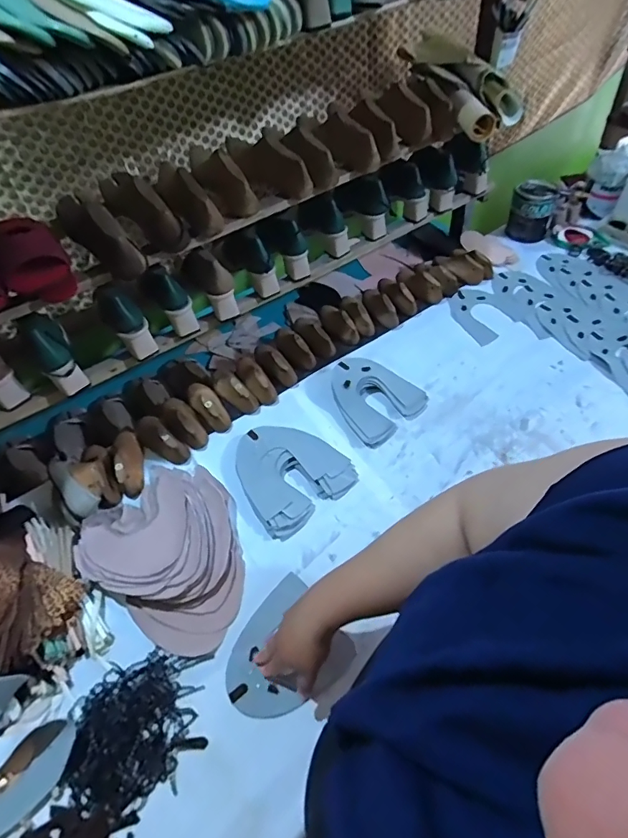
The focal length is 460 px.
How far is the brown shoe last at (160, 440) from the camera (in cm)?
87.4
